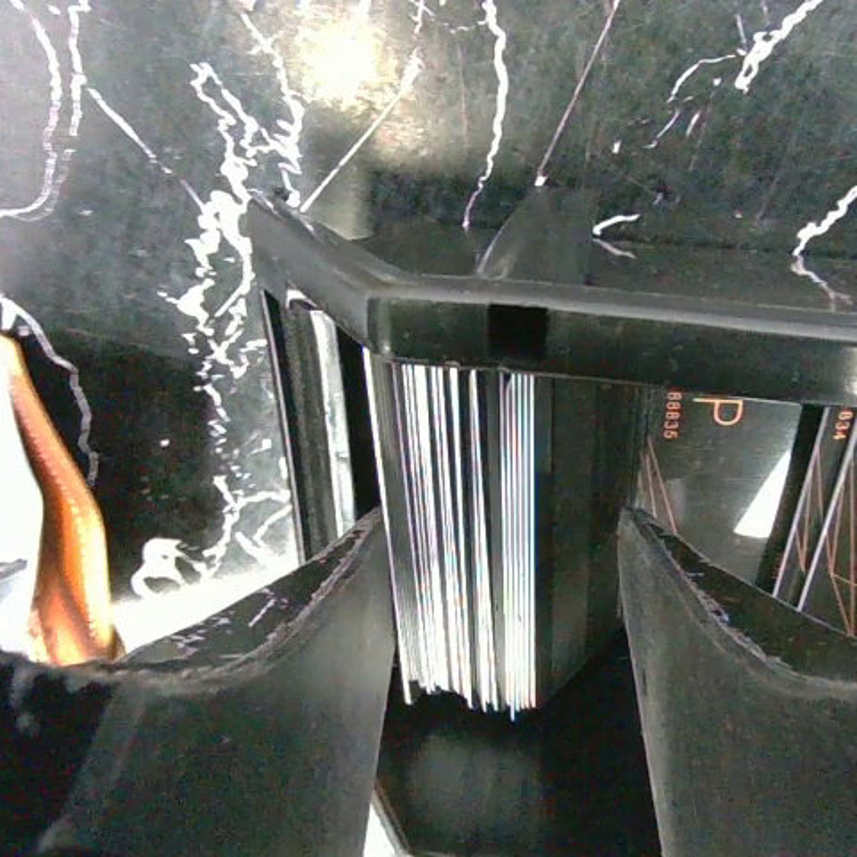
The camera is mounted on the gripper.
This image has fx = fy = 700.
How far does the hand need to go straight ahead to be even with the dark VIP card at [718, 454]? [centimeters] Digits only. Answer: 1.3
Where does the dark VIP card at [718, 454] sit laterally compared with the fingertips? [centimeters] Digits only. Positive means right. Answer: 4.4
